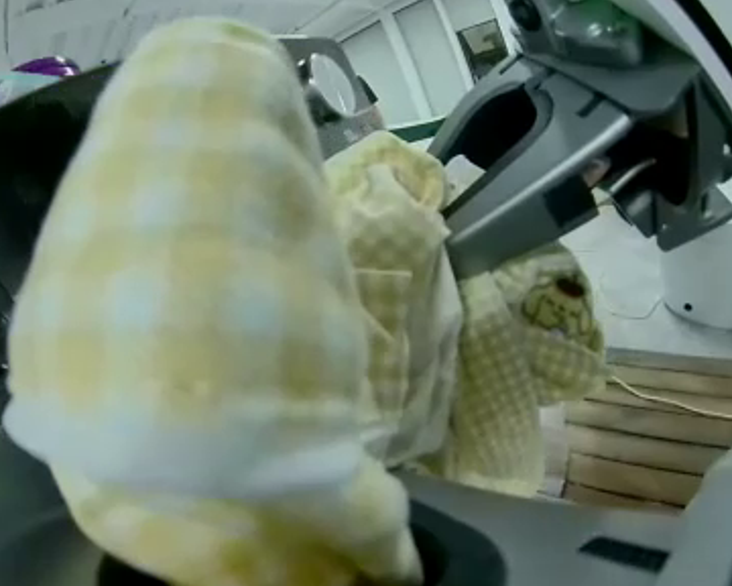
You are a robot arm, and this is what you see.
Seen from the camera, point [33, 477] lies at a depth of 7.9 cm.
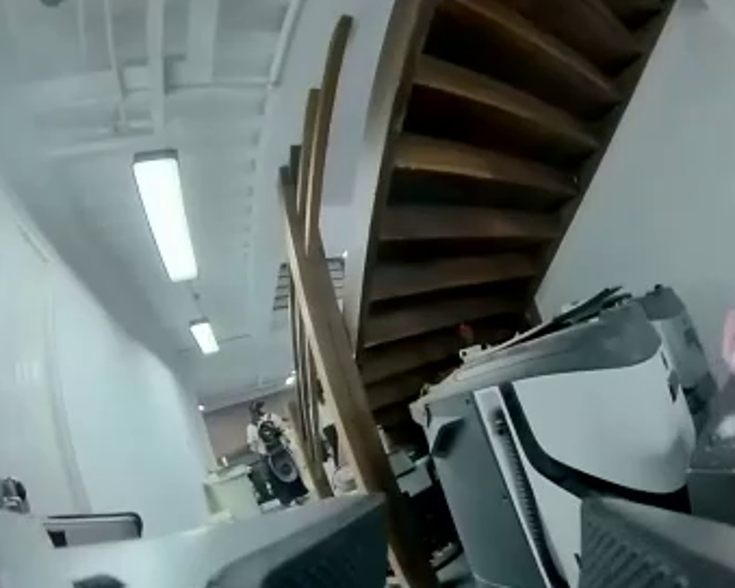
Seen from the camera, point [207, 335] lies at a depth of 361.2 cm.
